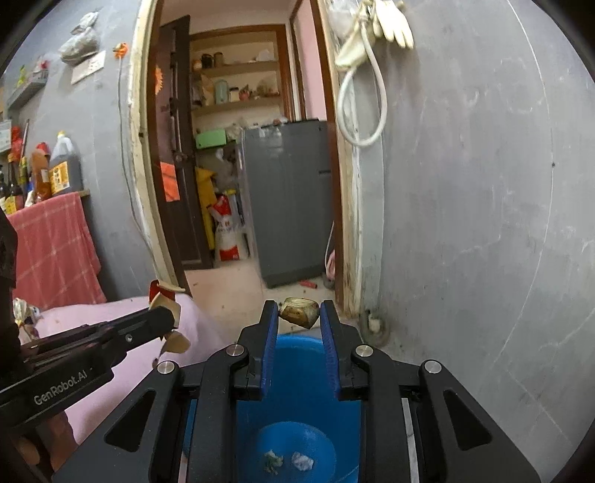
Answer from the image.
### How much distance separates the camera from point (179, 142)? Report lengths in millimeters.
around 1243 mm

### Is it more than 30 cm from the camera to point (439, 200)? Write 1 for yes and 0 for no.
1

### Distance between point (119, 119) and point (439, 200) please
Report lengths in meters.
around 1.011 m

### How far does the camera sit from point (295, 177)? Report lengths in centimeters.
around 107.6 cm

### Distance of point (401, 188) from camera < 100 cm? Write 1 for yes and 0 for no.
1

